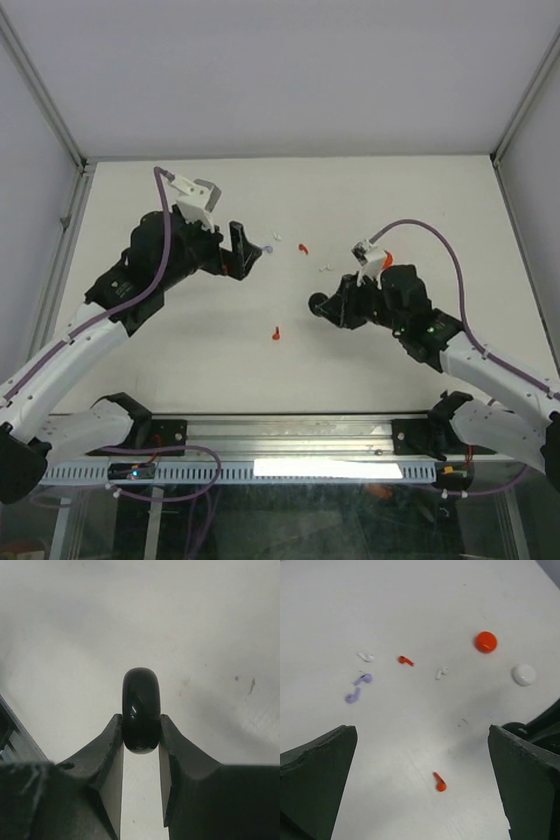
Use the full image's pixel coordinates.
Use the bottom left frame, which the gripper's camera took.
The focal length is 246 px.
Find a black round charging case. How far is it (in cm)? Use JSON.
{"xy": [142, 709], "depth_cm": 12.3}
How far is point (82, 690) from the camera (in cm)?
34.4
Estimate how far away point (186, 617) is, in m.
0.278
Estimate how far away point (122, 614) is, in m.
0.328
